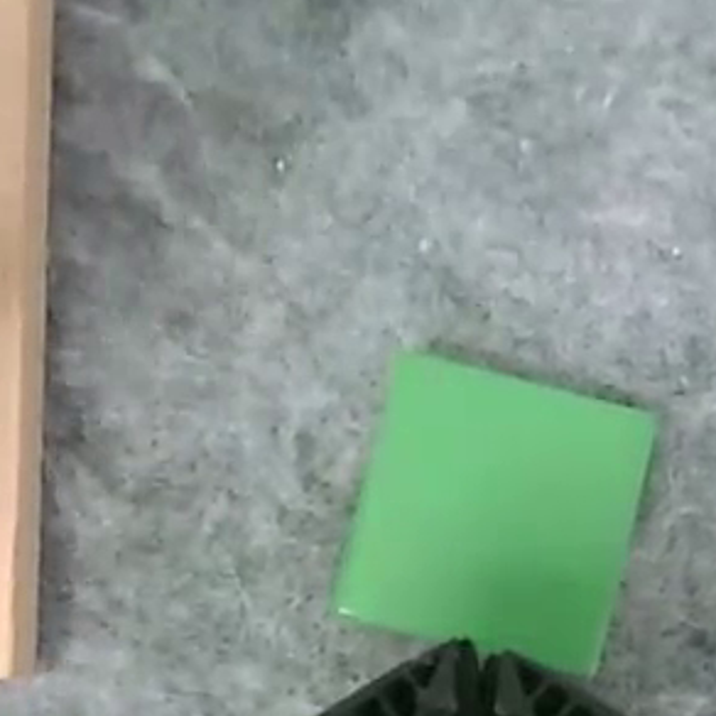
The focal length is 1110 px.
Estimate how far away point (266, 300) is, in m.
0.15
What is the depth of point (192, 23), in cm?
14.7
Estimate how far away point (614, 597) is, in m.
0.15
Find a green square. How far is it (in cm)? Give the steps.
Pixel: (501, 508)
Edge pixels: (363, 477), (629, 547)
Apparent span = √((629 - 363)² + (547 - 477)²) = 275 px
Actual span ≈ 3.6 cm
Distance from the camera = focal length · actual span / apparent span = 1110 · 3.6 / 275 = 14.5 cm
